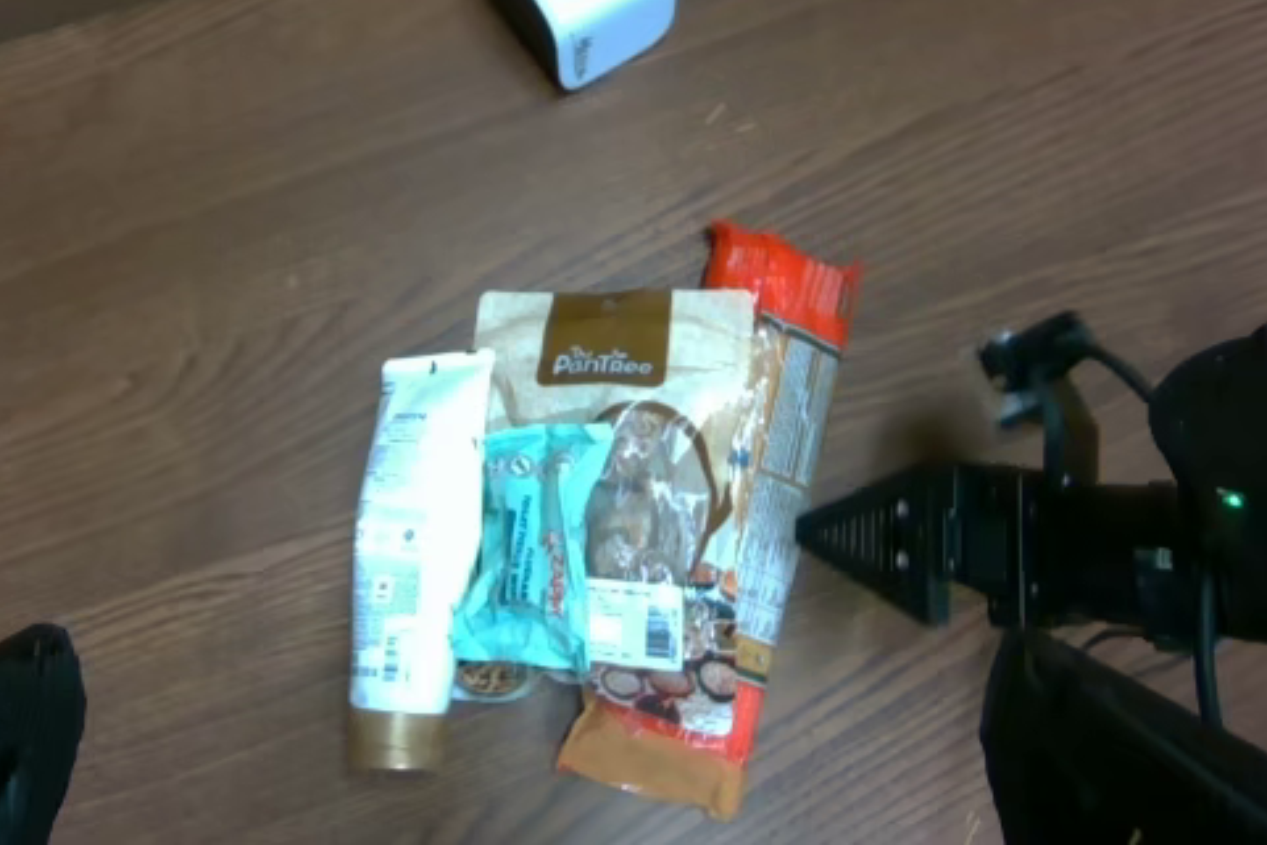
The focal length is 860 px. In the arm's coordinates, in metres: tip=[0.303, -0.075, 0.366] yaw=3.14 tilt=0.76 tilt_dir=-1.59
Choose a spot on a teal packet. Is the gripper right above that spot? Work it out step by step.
Teal packet: at (520, 622)
Going straight down, the gripper lands at: (503, 652)
Gap right in the image ≈ 0.008 m
Gap up in the image ≈ 0.014 m
Image right, in the arm's axes = (cos(yaw), sin(yaw)) = (cos(3.14), sin(3.14)) = (-1.000, 0.002)
Image up, in the arm's axes = (-sin(yaw), cos(yaw)) = (-0.002, -1.000)
Move = gap right * image right + gap up * image up = 0.008 * (-1.000, 0.002) + 0.014 * (-0.002, -1.000) = (-0.008, -0.014) m
Target = tip + move = (0.303, -0.075) + (-0.008, -0.014) = (0.295, -0.089) m
Distance to move = sqrt((-0.008)^2 + (-0.014)^2) = 0.016 m
Lined up (within 0.02 m)? 0.016 < 0.02, so yes
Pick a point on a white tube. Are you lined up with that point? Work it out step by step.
White tube: at (420, 501)
Going straight down, the gripper lands at: (503, 652)
Gap right in the image ≈ -0.044 m
Gap up in the image ≈ 0.075 m
Image right, in the arm's axes = (cos(yaw), sin(yaw)) = (cos(3.14), sin(3.14)) = (-1.000, 0.002)
Image up, in the arm's axes = (-sin(yaw), cos(yaw)) = (-0.002, -1.000)
Move = gap right * image right + gap up * image up = -0.044 * (-1.000, 0.002) + 0.075 * (-0.002, -1.000) = (0.044, -0.075) m
Target = tip + move = (0.303, -0.075) + (0.044, -0.075) = (0.347, -0.150) m
Distance to move = sqrt(0.044^2 + (-0.075)^2) = 0.087 m
Lined up (within 0.02 m)? 0.087 >= 0.02, so no
